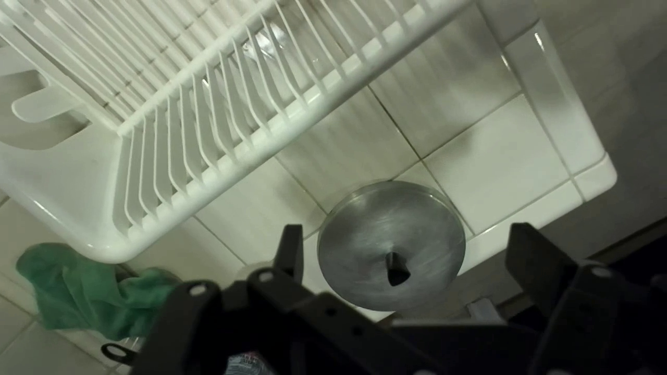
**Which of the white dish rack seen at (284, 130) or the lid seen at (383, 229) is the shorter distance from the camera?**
the white dish rack

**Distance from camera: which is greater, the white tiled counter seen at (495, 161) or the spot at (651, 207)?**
the spot at (651, 207)

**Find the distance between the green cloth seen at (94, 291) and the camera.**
404 mm

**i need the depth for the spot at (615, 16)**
1161 mm

